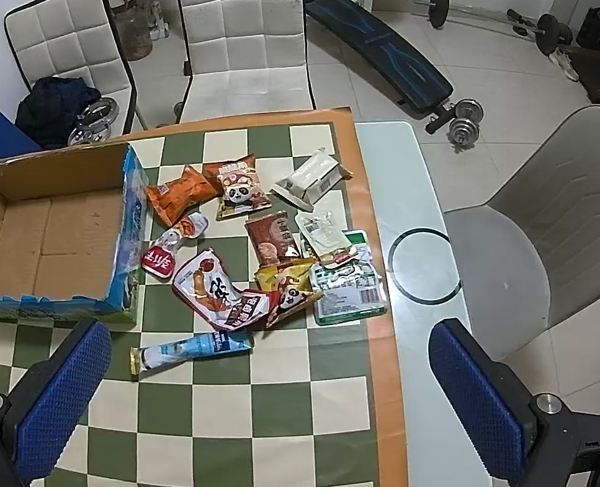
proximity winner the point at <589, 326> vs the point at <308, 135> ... The point at <308, 135>
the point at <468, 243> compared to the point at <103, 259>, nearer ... The point at <103, 259>
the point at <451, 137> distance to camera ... 159.4 centimeters
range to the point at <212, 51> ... 111.7 centimeters
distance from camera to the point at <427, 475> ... 43.2 centimeters
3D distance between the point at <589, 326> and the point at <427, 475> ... 130.6 centimeters
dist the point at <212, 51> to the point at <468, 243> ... 97.8 centimeters
